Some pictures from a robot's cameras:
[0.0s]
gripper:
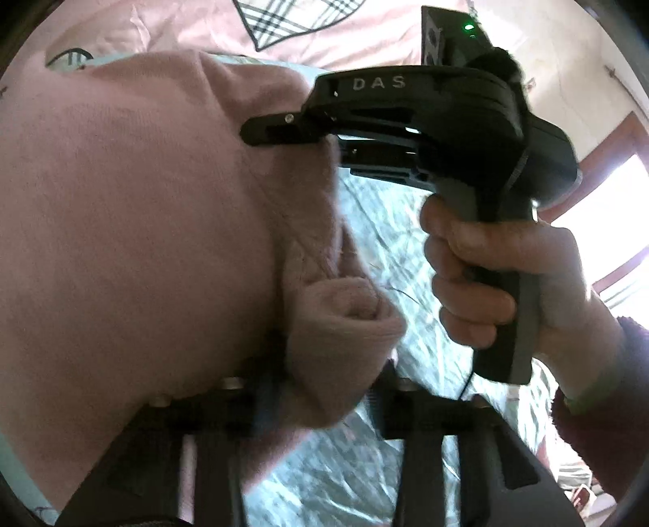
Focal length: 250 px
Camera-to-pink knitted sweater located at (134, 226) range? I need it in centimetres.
8.6 cm
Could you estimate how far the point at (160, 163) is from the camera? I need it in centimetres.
9.4 cm
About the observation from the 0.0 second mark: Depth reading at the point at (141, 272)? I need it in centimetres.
8.4 cm
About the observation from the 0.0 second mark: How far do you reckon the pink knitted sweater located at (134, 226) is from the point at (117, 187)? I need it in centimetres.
2.3 cm
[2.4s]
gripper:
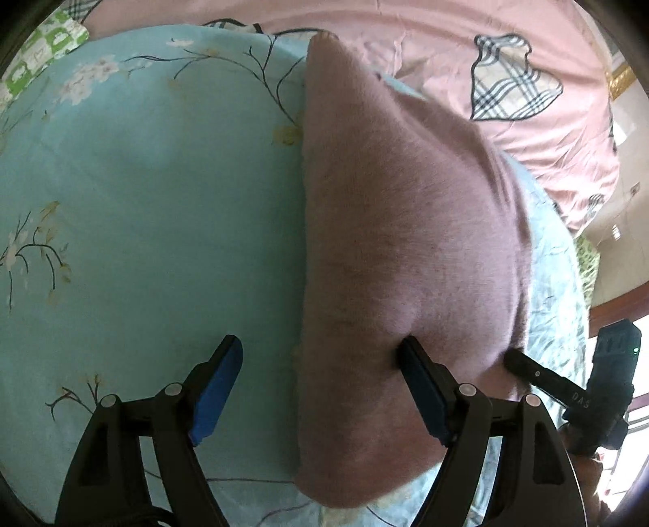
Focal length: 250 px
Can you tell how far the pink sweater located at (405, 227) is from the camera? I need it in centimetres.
11.4 cm
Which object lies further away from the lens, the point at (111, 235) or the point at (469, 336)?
the point at (469, 336)
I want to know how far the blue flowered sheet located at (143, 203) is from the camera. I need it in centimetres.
11.4 cm
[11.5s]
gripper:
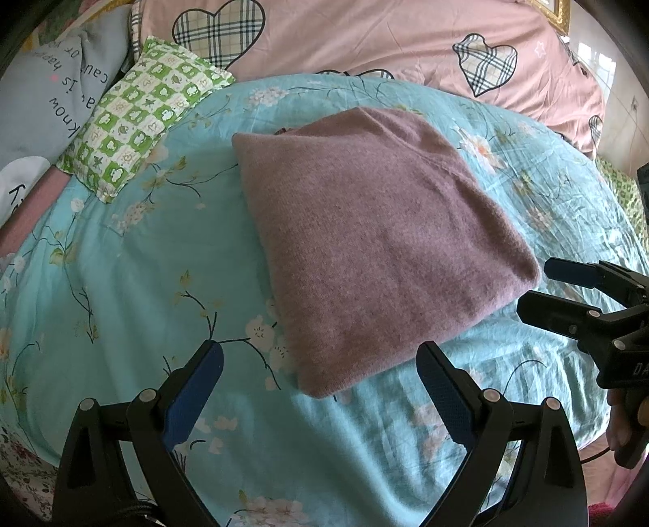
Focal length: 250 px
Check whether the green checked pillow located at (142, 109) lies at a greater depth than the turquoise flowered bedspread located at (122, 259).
yes
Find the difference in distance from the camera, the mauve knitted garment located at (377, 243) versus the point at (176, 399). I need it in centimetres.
11.9 cm
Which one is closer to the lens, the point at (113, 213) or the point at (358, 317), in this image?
the point at (358, 317)
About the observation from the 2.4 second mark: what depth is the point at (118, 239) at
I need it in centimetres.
10.5 cm
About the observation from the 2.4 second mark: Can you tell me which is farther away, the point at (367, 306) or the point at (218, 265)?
the point at (218, 265)
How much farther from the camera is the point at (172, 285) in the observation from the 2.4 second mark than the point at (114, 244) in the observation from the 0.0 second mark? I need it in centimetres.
3.4 cm
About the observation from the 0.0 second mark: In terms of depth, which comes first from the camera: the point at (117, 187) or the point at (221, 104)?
the point at (117, 187)
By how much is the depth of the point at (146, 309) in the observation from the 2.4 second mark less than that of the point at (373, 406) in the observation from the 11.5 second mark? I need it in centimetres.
6.1 cm
